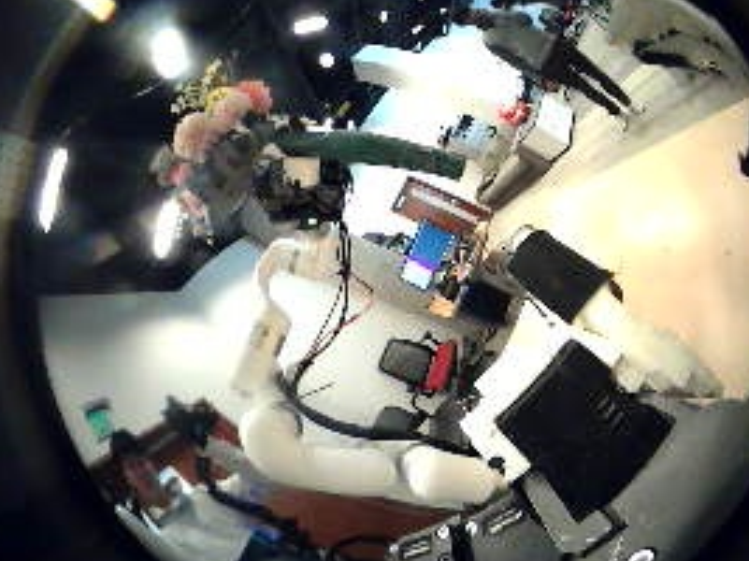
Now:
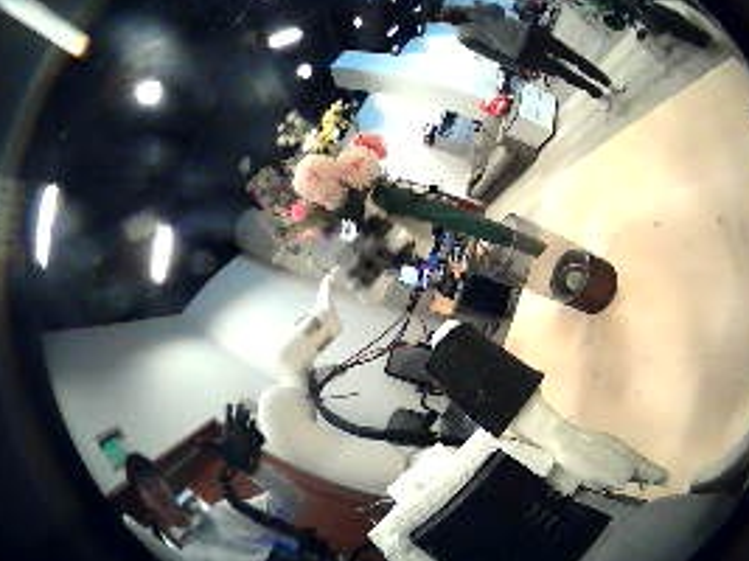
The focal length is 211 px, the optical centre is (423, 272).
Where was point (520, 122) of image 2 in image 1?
[536, 131]
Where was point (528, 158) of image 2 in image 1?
[541, 168]
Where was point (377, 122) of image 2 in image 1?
[393, 118]
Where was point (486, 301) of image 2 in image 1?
[488, 308]
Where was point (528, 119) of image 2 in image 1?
[545, 129]
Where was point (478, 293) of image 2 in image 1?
[480, 299]
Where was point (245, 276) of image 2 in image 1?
[248, 258]
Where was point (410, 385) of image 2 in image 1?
[402, 383]
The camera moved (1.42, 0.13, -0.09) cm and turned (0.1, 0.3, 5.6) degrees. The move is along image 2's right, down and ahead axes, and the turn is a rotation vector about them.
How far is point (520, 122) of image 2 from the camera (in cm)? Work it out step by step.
Same point in image 1: (536, 131)
Lens distortion: too large to triangulate
Depth ~ 204.5 cm
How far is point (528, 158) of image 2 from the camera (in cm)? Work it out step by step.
Same point in image 1: (541, 168)
Lens distortion: too large to triangulate
Depth ~ 256.5 cm
